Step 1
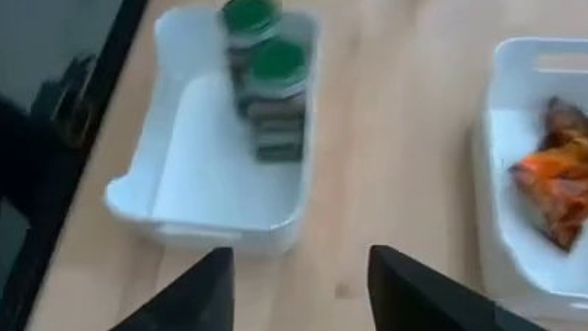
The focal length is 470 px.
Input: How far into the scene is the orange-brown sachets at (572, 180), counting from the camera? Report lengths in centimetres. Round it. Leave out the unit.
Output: 35
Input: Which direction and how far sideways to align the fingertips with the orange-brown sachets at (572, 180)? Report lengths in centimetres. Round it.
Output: 23 right
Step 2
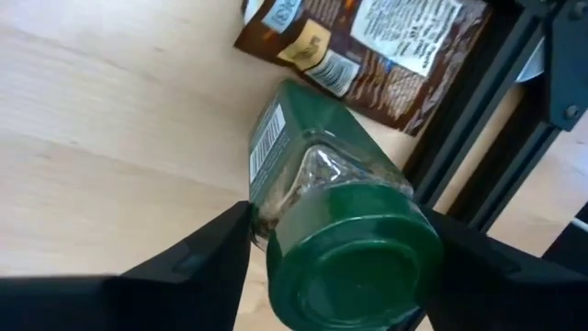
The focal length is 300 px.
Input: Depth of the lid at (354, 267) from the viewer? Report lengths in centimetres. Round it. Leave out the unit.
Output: 7
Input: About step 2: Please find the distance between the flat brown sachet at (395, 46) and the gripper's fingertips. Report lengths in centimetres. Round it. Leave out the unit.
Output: 10
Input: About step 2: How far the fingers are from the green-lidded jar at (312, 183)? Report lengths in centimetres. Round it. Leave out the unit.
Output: 3
